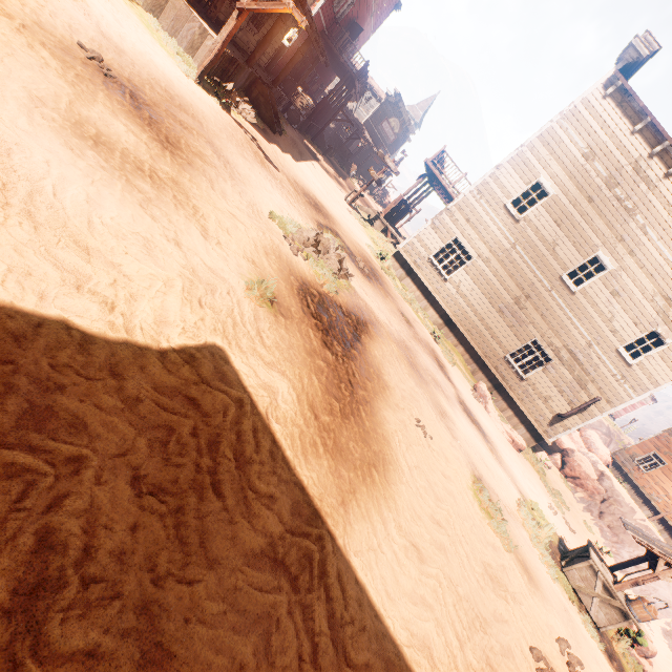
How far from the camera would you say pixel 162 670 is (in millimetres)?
1646

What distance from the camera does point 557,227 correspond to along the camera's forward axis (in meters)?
14.5

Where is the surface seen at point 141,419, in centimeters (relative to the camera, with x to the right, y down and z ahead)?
(-134, 58, 232)

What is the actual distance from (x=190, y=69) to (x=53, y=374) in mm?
10368

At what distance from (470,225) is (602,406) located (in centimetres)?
1027

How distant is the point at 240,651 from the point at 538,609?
19.3 feet

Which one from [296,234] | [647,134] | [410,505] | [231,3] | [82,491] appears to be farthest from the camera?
[647,134]

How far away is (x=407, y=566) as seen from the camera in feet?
11.8

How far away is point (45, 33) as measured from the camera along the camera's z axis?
4.54m

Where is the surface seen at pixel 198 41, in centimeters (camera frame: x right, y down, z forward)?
(-398, -856, 977)

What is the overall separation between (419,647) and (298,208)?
9.52m

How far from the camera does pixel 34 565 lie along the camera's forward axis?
5.01 ft

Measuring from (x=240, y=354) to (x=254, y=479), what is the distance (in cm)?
131

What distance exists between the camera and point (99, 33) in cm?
599

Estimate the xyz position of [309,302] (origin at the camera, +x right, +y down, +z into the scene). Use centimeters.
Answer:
(-47, -58, 589)

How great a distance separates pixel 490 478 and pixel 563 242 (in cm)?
1146

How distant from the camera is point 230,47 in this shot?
11.4m

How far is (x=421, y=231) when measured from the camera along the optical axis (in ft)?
52.9

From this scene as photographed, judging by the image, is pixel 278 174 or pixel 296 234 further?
pixel 278 174

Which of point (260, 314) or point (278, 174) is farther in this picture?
point (278, 174)

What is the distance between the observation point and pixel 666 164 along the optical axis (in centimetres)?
1301

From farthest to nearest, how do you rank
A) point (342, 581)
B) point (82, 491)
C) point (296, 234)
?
point (296, 234) → point (342, 581) → point (82, 491)
